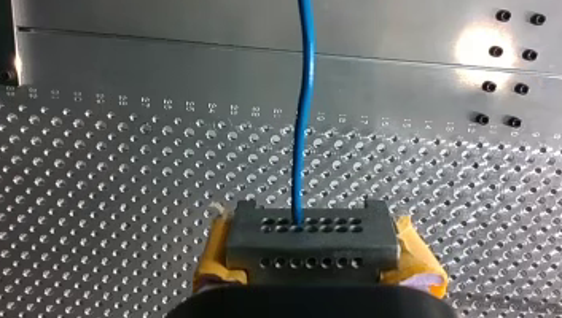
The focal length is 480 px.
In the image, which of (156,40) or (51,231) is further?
(51,231)

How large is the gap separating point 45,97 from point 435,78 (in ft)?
1.15

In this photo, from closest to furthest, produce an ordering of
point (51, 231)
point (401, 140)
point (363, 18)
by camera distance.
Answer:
point (363, 18) < point (401, 140) < point (51, 231)

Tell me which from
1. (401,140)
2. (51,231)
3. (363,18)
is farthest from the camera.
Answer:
(51,231)

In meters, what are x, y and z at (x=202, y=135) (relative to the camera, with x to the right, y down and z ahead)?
(-0.072, -0.021, 0.449)

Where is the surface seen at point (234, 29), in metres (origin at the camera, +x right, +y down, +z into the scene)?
(-0.040, -0.112, 0.420)

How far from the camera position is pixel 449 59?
1.375 feet

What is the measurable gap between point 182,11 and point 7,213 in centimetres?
26.3

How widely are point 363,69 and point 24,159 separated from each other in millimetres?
326

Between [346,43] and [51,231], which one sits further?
[51,231]

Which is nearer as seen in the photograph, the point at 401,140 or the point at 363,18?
the point at 363,18

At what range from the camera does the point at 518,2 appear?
1.322 ft

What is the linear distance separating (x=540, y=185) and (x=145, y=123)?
0.38 m

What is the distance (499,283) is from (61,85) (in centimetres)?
46.4

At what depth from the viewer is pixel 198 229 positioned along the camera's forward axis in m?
0.48

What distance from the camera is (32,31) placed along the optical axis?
42.9 cm

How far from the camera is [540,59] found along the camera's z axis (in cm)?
41.6

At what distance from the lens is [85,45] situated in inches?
16.91

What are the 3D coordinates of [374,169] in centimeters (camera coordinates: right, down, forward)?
(9.0, 1.0, 45.3)

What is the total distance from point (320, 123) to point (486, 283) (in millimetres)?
241

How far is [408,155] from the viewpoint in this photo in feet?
1.46

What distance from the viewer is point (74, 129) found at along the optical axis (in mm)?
452

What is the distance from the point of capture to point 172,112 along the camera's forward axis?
1.456 feet
